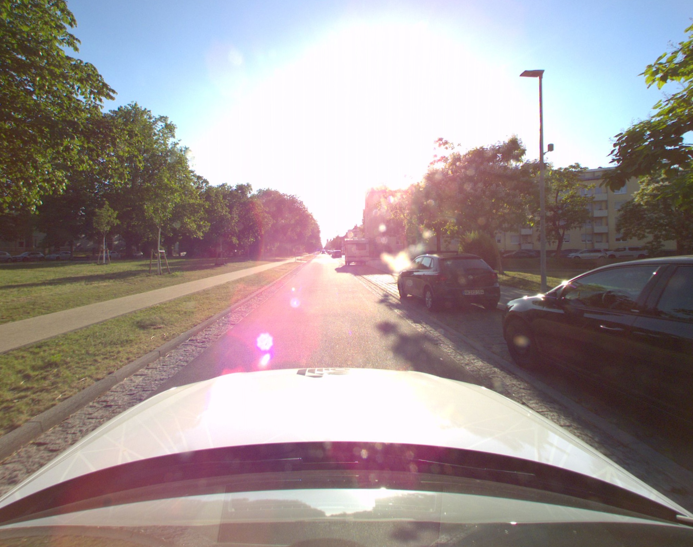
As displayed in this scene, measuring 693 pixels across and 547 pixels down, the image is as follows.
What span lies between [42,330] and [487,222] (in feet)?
54.1

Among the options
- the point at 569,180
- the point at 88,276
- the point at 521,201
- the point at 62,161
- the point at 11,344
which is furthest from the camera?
the point at 569,180

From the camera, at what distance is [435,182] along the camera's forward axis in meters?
15.1

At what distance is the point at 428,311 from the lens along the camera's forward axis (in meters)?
8.44

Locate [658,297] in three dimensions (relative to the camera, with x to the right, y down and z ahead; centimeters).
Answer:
(249, 18, 287)

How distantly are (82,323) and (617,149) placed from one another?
41.7 feet

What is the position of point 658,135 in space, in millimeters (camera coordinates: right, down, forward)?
(6481, -2872, 7163)

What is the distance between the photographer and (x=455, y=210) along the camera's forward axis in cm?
1502

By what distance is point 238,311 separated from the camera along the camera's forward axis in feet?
27.8

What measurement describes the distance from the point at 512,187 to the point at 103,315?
14.3 meters

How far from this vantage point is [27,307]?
7151 millimetres

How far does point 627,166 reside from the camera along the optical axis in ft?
25.3

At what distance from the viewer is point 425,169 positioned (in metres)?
14.9

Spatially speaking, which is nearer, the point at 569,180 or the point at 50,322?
the point at 50,322

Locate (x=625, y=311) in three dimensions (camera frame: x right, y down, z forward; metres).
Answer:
(2.39, 0.31, 3.06)

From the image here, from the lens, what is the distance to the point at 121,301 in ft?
28.5

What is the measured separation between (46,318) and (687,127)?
530 inches

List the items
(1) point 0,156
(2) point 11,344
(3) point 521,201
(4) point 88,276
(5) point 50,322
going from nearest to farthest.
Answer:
(2) point 11,344
(5) point 50,322
(1) point 0,156
(3) point 521,201
(4) point 88,276

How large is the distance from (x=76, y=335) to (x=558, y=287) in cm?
710

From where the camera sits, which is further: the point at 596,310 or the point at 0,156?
the point at 0,156

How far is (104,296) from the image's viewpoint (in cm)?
938

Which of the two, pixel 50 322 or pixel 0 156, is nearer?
pixel 50 322

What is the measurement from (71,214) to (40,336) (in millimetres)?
40310
